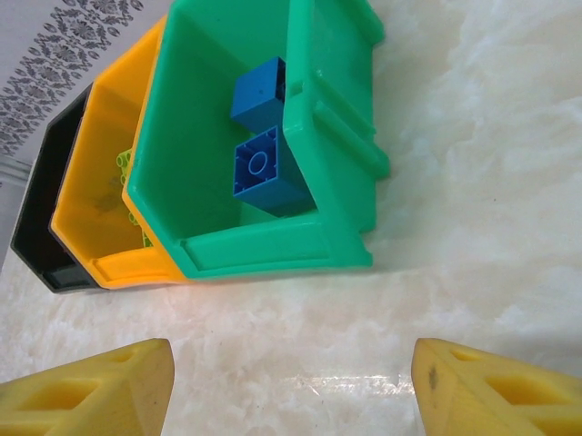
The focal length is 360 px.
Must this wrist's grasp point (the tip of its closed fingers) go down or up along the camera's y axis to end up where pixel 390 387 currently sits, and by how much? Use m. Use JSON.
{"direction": "down", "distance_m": 0.037}

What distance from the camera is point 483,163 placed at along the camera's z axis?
0.16 meters

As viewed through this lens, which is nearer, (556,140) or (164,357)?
(164,357)

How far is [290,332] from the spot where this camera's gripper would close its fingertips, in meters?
0.11

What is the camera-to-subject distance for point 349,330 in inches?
6.94

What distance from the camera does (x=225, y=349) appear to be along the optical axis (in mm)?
228

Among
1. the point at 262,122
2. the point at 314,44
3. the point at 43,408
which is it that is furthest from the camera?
the point at 262,122

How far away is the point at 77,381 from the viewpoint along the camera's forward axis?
0.07 metres

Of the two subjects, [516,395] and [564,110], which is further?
[564,110]

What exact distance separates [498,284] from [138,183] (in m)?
0.18

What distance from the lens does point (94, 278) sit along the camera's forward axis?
11.43 inches

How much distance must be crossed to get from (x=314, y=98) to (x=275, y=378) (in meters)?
0.15

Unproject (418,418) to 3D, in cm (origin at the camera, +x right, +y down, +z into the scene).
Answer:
(5.2, 8.0, 14.5)

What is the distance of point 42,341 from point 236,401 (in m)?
0.36

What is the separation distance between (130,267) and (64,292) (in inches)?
6.35

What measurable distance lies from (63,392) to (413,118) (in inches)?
7.20

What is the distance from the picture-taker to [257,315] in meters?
0.22

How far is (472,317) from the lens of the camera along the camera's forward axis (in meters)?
0.14

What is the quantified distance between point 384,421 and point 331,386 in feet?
0.10

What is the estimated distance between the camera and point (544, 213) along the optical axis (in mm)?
137

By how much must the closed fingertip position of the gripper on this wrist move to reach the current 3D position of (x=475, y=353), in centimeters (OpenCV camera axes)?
(4.1, -0.6, -1.3)

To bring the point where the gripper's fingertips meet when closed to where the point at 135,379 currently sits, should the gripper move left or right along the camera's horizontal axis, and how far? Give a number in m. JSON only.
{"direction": "left", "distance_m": 0.032}

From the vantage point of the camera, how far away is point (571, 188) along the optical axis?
0.13 metres

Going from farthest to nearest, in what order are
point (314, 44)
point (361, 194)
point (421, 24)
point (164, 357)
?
point (421, 24)
point (361, 194)
point (314, 44)
point (164, 357)

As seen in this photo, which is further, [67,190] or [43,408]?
[67,190]

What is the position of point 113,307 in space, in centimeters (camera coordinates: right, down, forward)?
(-17.1, 8.2, 34.2)

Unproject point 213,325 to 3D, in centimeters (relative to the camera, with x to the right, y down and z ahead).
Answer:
(-5.3, 7.0, 24.2)
